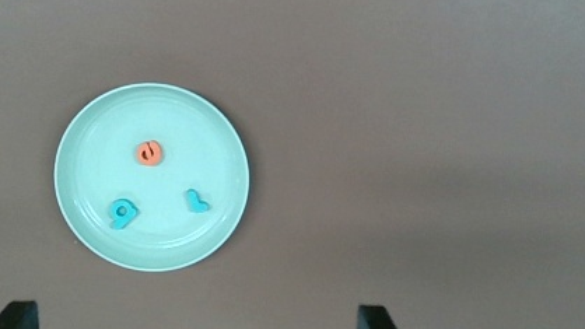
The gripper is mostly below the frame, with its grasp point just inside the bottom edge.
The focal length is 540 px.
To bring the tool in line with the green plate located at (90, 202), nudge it left.
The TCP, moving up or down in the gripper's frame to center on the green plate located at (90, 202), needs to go 7cm down.
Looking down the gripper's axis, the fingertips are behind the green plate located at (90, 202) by 40cm.
